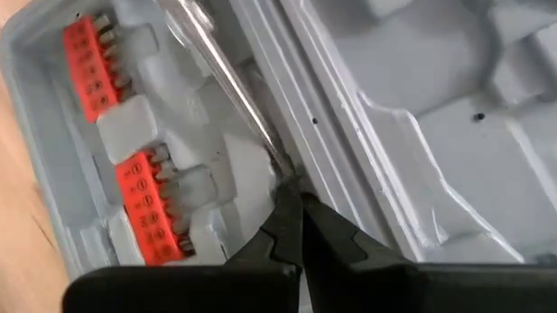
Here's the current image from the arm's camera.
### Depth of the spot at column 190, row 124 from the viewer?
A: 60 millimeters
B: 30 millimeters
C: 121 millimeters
C

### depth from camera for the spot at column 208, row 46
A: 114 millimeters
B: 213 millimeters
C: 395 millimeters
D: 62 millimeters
A

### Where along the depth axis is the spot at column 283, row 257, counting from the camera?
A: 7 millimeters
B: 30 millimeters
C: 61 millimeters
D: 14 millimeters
C

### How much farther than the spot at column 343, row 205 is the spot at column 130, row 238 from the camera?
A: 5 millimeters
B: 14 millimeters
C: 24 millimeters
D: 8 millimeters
C

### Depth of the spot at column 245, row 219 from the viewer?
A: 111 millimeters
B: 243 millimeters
A

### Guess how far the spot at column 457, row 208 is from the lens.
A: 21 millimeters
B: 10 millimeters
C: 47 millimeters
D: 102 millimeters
D

